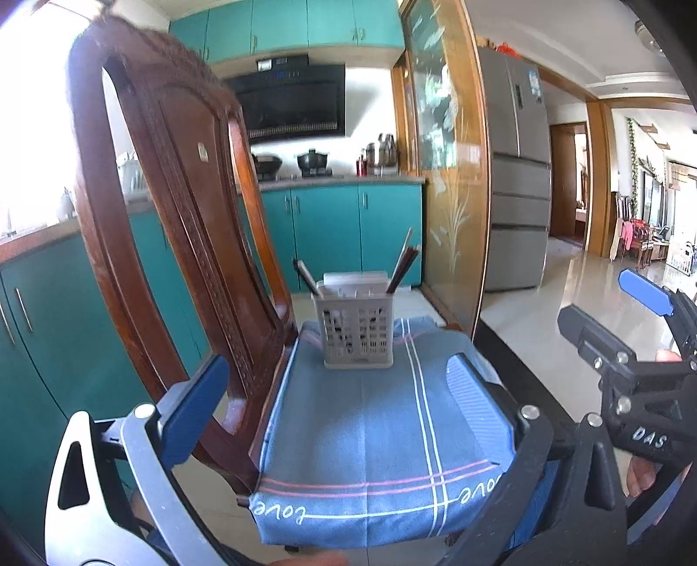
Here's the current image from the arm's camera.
**Question:** In this picture, how far from the camera is the carved wooden chair at pixel (184, 217)? Use centimeters. Number only.
**Answer:** 25.1

**Question:** how far the carved wooden chair at pixel (184, 217) from pixel (401, 264)
Use centimeters. Number only.
**Answer:** 30.3

**Question:** camera to the grey lattice utensil holder at pixel (358, 330) longer than camera to the blue cloth at pixel (370, 435)?
**Answer:** Yep

